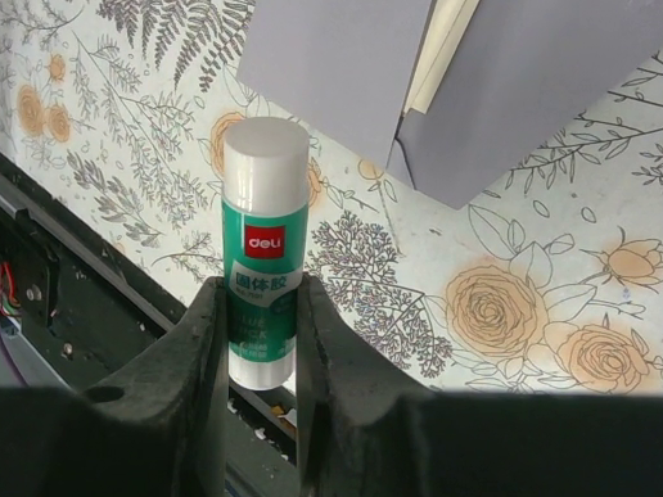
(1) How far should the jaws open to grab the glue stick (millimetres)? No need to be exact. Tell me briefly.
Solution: About 18 mm across.
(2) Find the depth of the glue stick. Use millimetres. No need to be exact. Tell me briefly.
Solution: Close to 111 mm.
